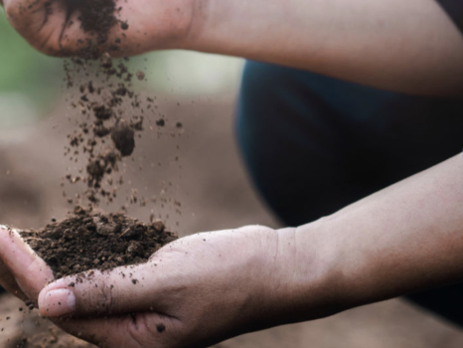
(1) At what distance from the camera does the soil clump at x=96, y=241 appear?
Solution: about 473 mm
